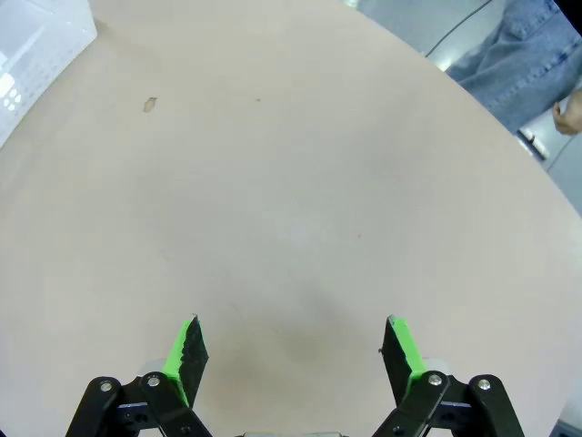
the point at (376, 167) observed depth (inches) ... 10.9
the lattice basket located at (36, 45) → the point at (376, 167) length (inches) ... 12.7
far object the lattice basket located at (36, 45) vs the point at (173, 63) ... point at (173, 63)
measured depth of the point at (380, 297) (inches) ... 10.2
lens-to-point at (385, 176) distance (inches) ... 10.9
